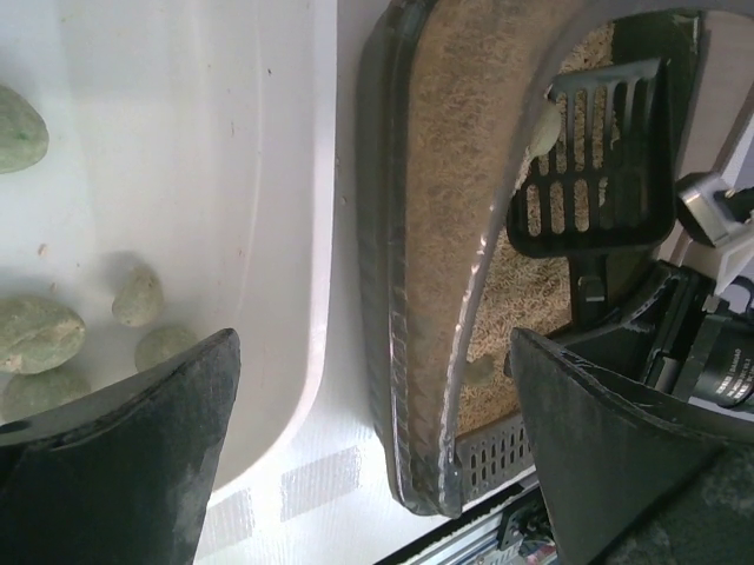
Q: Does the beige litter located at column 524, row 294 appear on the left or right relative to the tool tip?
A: right
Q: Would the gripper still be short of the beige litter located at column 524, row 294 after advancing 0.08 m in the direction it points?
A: yes
